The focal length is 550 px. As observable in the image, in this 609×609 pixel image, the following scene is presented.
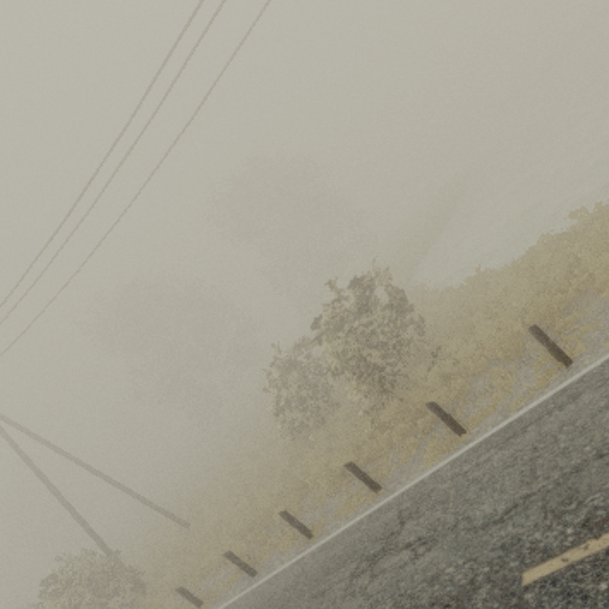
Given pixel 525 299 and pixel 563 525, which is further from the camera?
pixel 525 299

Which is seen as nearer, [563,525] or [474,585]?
[563,525]

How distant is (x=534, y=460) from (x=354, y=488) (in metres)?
6.66

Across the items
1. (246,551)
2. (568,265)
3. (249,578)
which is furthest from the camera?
(246,551)

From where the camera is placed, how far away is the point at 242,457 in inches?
1071

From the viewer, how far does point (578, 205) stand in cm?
1659

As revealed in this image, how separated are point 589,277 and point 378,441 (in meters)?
6.42

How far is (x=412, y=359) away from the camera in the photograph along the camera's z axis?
683 inches

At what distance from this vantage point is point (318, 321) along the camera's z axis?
16091mm

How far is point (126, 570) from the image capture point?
925 inches

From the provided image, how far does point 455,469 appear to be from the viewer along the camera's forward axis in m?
9.49

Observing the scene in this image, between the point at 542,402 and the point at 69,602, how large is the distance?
835 inches

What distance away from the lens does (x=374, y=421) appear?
14399mm

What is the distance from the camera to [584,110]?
91.2 feet

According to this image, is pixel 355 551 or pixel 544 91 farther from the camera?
pixel 544 91

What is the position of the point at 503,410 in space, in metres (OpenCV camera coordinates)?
(3.86, 2.06, 10.01)

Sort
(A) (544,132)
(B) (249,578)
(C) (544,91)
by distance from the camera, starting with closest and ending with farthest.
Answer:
(B) (249,578)
(A) (544,132)
(C) (544,91)

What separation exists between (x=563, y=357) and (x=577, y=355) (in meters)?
0.27

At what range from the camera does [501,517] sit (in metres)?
7.20
